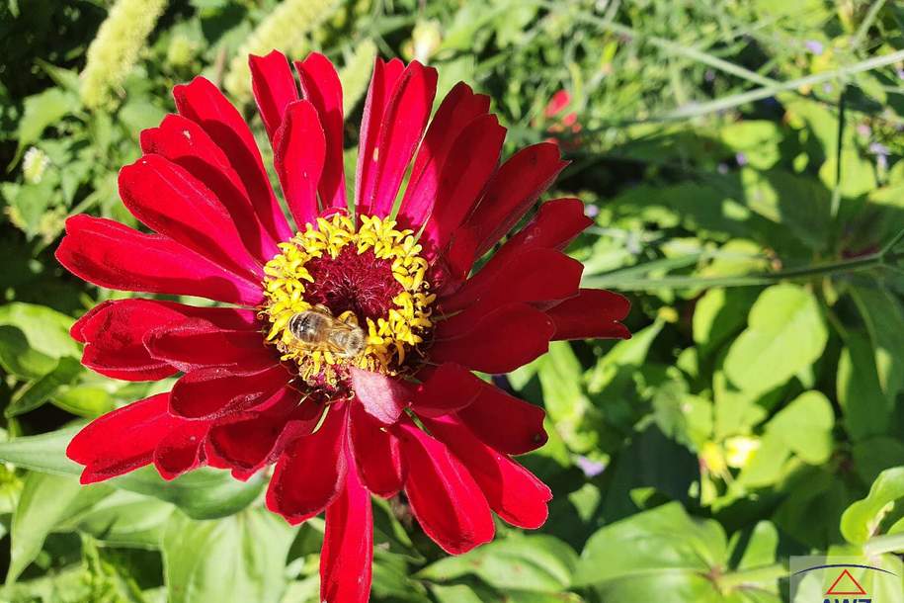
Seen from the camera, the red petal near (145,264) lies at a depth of 6.4 in.
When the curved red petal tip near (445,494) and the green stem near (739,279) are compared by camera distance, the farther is the green stem.
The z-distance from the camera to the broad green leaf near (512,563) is 7.8 in.
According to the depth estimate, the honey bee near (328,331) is 6.5 in from the camera.
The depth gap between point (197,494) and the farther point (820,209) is 3.1 in.
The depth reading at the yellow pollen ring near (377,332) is 7.1 in.
